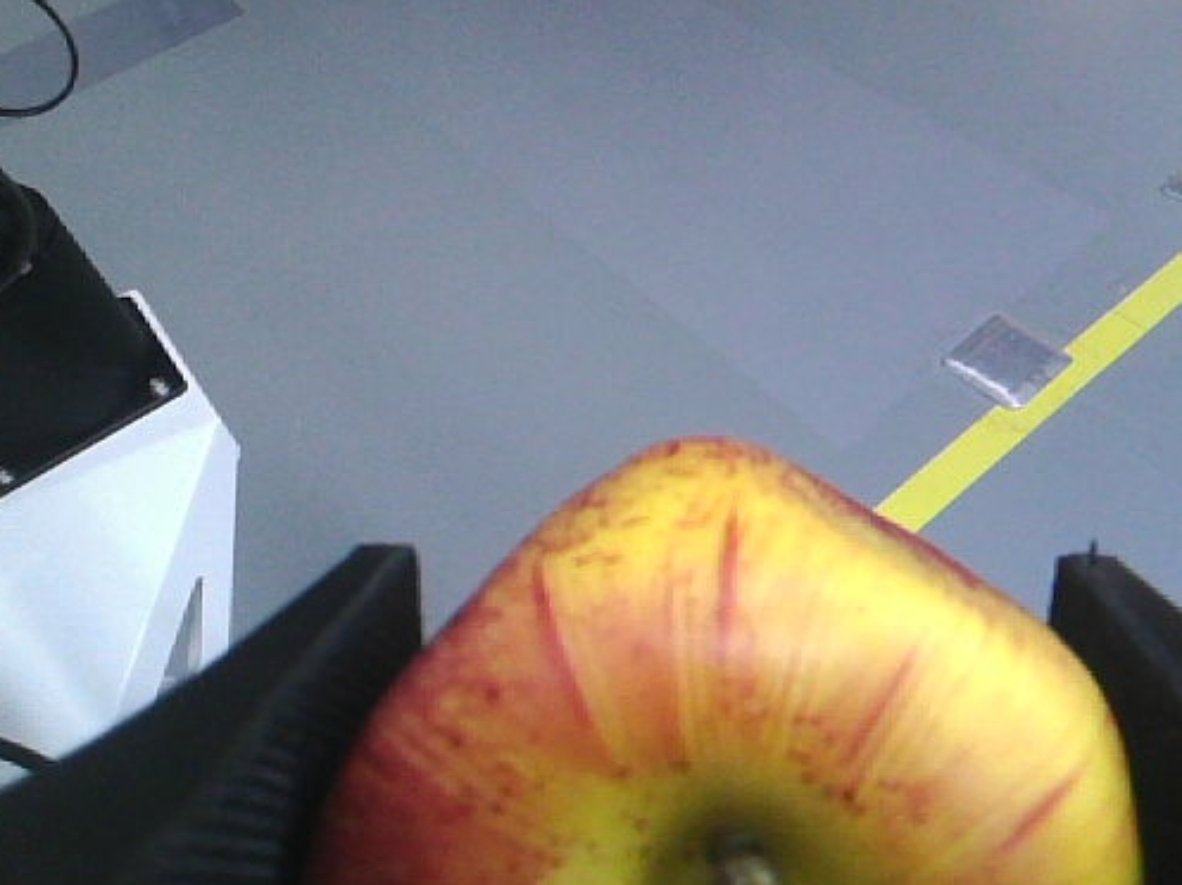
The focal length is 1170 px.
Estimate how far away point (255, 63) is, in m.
2.149
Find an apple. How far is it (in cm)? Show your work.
Position in the image: (726, 712)
Opposite edges: (388, 693), (1099, 693)
Apparent size = 1099 - 388 = 711 px
Real size ~ 5.9 cm
Depth = focal length * real size / apparent size = 1170 * 5.9 / 711 = 9.7 cm
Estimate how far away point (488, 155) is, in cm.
189.5
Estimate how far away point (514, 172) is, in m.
1.854
